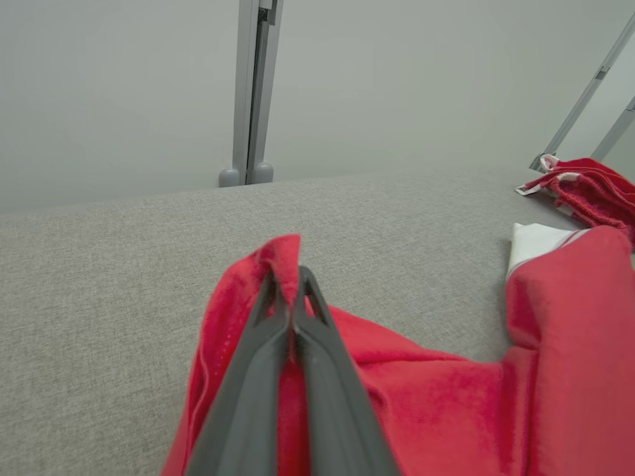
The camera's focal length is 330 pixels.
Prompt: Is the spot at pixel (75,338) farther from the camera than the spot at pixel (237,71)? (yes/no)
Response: No.

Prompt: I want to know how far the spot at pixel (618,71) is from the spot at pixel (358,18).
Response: 92.4 centimetres.

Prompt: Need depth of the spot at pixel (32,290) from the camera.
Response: 17.0 centimetres.

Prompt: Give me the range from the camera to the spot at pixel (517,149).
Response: 103.4 centimetres.

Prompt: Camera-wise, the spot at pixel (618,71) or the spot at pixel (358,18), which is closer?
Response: The spot at pixel (358,18).

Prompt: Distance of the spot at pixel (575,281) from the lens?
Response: 19.8 centimetres.

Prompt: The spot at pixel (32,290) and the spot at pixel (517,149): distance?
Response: 120.5 centimetres.

